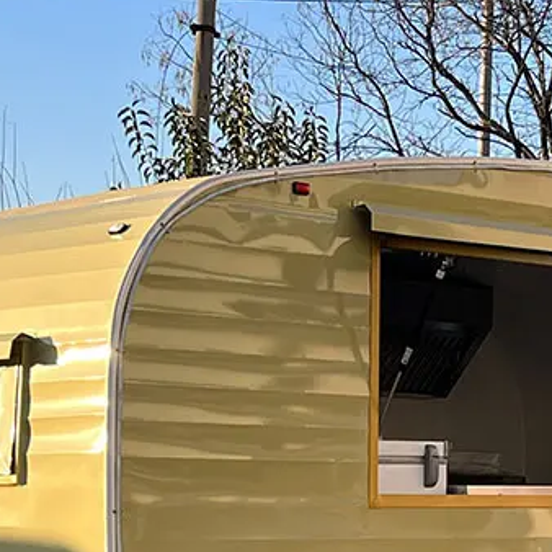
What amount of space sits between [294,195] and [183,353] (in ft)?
2.74

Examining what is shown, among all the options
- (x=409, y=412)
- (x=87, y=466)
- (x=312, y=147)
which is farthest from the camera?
(x=312, y=147)

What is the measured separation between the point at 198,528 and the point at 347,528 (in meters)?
0.71

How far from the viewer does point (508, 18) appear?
62.7 ft

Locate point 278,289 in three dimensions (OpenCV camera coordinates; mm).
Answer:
(9, 52, 6695)

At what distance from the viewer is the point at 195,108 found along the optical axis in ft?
43.6

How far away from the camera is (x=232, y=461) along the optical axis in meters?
6.46

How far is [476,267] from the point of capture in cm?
931

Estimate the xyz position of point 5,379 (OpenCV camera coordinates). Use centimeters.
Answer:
(-96, 37, 651)

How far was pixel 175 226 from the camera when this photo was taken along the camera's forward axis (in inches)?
252

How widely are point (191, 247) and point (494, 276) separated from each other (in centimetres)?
354

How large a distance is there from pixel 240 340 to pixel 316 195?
0.69 metres

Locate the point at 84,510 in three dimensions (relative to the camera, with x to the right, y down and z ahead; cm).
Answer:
(-65, 80, 618)

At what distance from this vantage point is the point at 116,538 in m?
6.10

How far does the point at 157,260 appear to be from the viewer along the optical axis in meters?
6.33

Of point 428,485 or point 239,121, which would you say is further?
point 239,121

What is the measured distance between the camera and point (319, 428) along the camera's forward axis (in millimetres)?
6750

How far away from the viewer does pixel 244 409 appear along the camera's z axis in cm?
652

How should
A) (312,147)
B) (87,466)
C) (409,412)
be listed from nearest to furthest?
(87,466) < (409,412) < (312,147)

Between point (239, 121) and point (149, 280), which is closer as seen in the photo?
point (149, 280)

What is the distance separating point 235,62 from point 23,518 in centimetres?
836

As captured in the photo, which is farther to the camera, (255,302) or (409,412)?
(409,412)

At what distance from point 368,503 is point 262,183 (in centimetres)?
128
